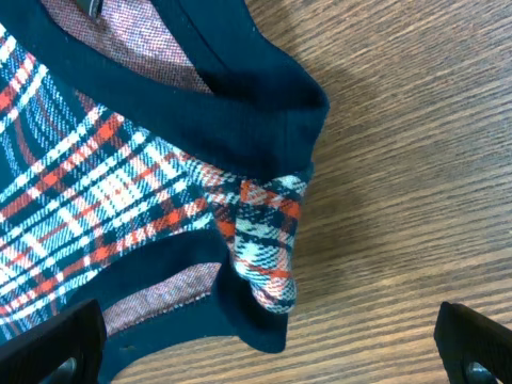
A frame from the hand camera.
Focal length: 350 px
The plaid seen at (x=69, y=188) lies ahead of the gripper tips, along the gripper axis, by 5.6cm.
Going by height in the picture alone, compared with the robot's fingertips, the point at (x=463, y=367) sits lower.
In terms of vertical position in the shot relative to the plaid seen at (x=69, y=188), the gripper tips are further down.
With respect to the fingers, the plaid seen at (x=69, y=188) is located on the left.
